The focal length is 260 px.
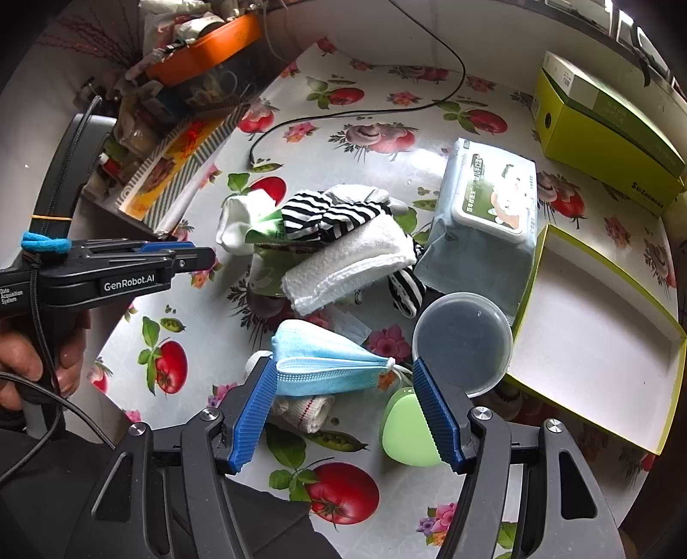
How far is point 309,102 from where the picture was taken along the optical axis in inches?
15.15

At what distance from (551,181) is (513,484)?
0.351 metres

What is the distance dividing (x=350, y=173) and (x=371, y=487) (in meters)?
0.340

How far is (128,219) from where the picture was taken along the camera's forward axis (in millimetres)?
387

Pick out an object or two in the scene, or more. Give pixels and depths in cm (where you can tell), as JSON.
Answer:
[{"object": "green case", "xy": [406, 430], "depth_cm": 14.5}, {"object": "blue face mask", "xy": [326, 361], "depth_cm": 18.0}, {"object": "open yellow-green box", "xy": [601, 336]}, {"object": "clear round lid", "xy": [464, 342]}]

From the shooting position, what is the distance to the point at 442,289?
203mm

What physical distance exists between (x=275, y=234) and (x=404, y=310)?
12.6 cm

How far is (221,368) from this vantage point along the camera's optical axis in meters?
0.255

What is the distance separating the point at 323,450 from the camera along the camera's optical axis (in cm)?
20.5

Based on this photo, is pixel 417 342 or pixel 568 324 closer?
pixel 417 342

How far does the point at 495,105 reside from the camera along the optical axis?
12.18 inches

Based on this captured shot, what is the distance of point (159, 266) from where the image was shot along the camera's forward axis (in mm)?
124

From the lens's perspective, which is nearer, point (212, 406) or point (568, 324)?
point (568, 324)

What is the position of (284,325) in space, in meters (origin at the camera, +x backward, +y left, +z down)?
(-0.193, 0.044, 0.025)

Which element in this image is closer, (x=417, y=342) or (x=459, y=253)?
(x=417, y=342)

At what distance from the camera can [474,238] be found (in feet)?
0.590

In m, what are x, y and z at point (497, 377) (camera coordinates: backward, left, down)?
(-0.144, -0.100, 0.055)

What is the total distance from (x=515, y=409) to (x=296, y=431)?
0.654 feet
